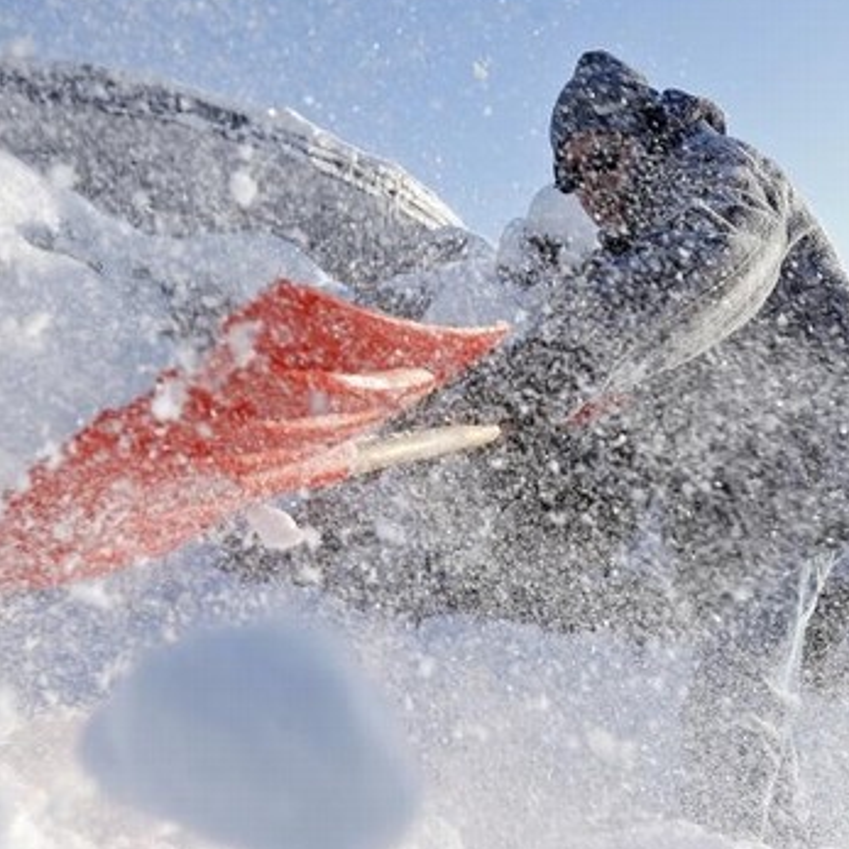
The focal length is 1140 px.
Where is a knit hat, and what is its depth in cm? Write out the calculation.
Position in the image: (600, 106)
Edges: (554, 172), (634, 72)
Size in the image = √((634 - 554)² + (172 - 72)²) = 128 px
Real size ≈ 20.0 cm
Distance = focal length × real size / size in the image = 1140 × 20.0 / 128 = 178.1 cm
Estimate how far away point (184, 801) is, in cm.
109.8
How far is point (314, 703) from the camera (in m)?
1.14
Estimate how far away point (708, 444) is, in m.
1.79
